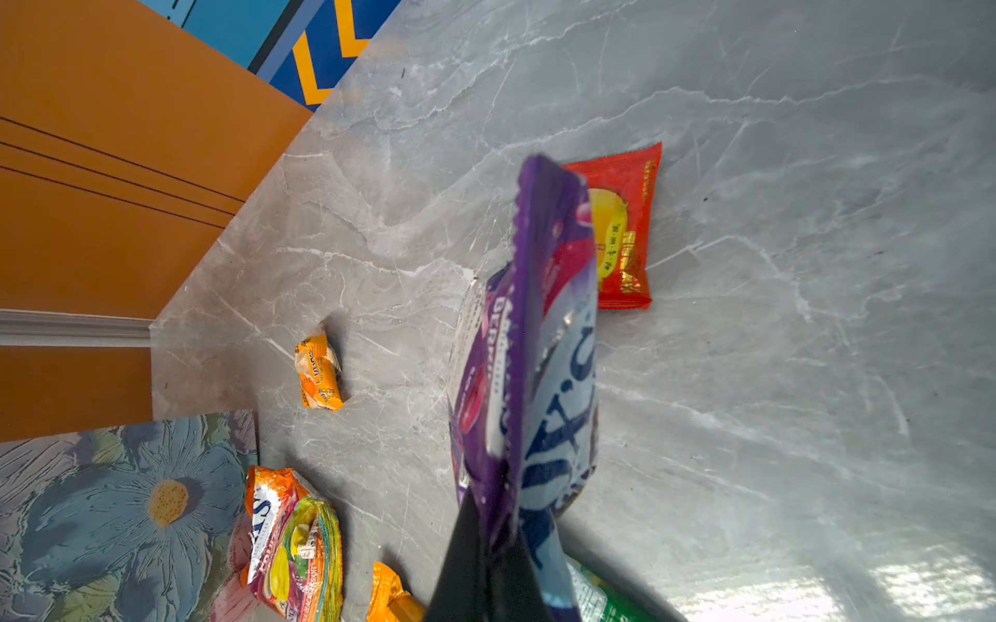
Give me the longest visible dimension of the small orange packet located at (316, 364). 74 millimeters
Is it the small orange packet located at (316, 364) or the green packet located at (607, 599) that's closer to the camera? the green packet
